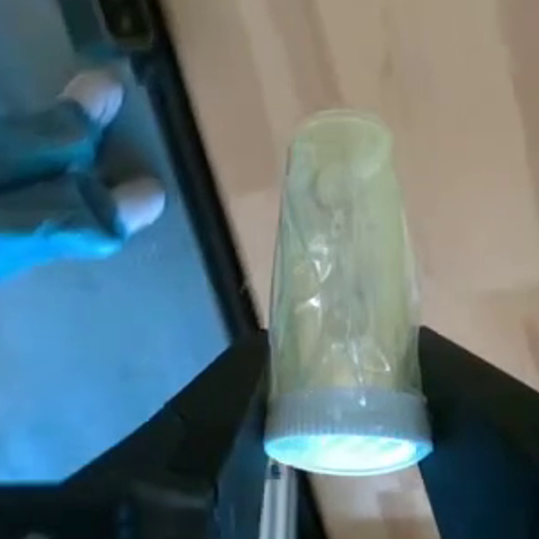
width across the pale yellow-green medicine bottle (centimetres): 2.5
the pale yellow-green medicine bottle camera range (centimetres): 9.5
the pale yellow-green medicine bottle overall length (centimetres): 6.8
